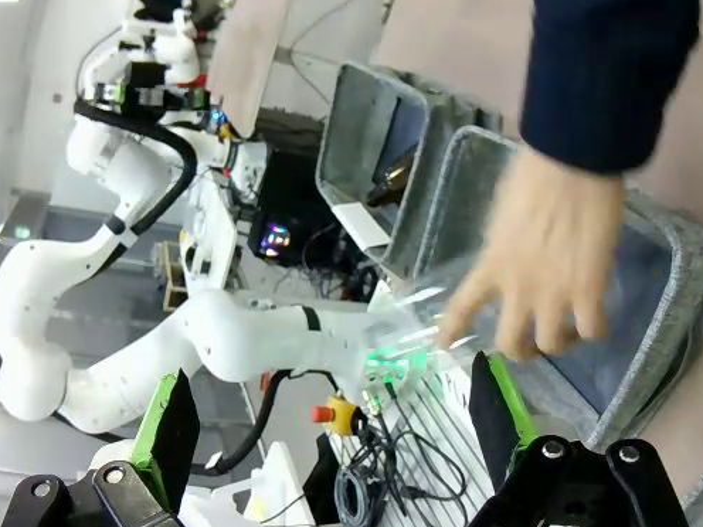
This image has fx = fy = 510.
### please estimate depth for the spot at pixel column 282, row 14
Use cm.
Roughly 152 centimetres.

### Is the spot at pixel column 176, row 395 nearer the camera than the spot at pixel column 4, row 241 is? True or false?
True.

### how far between the spot at pixel column 342, row 526 and the spot at pixel column 282, row 14
Use cm.
Roughly 147 centimetres.

### Which is nearer in depth, the spot at pixel column 338, row 255 or the spot at pixel column 41, row 95?
The spot at pixel column 338, row 255.

### distance from the spot at pixel column 41, row 95 to the spot at pixel column 4, row 241? Use cm.
Roughly 163 centimetres.

### the depth at the spot at pixel column 342, row 526? Use cm.
Roughly 95 centimetres.

### Please give distance of the spot at pixel column 176, row 395 from the spot at pixel column 338, row 255. Use cm.
Roughly 243 centimetres.

### distance from camera to the spot at pixel column 270, row 150? Use cm.
Roughly 174 centimetres.

